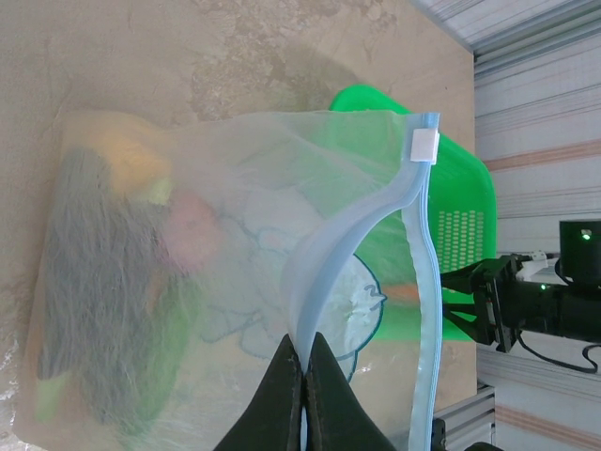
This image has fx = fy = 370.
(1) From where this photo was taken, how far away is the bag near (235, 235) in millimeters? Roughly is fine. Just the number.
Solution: 364
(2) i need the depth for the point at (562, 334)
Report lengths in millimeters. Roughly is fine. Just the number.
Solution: 379
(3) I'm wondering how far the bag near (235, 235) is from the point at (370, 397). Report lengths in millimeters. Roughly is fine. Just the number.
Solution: 323
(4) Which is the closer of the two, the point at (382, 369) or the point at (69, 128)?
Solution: point at (69, 128)
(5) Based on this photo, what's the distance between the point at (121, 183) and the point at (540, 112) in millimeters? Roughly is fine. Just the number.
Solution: 801
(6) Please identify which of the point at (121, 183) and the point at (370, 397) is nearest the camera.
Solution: point at (121, 183)
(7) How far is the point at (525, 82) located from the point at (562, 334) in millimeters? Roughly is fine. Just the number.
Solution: 604
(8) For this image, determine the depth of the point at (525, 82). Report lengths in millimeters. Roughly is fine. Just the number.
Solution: 767
